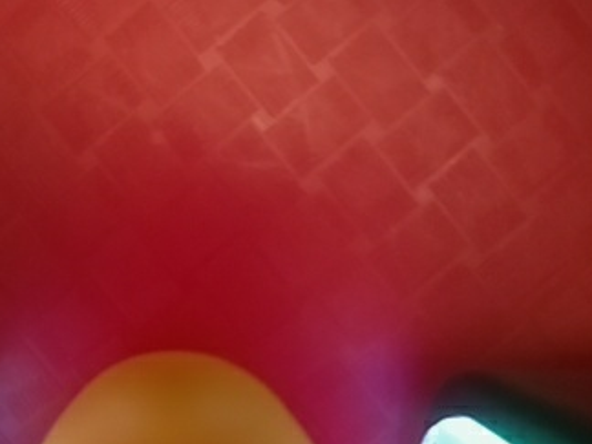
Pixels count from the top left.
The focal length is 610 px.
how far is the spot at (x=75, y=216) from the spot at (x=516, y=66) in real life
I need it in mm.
I'd say 56 millimeters.
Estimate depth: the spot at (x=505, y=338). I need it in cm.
I'd say 7.9 centimeters.
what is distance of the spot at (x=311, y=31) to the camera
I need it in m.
Roughly 0.072 meters from the viewpoint.
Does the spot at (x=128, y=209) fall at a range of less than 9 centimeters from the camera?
yes
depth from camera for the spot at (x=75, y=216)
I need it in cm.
The camera is 6.9 centimeters from the spot at (x=75, y=216).
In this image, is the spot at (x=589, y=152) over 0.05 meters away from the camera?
yes
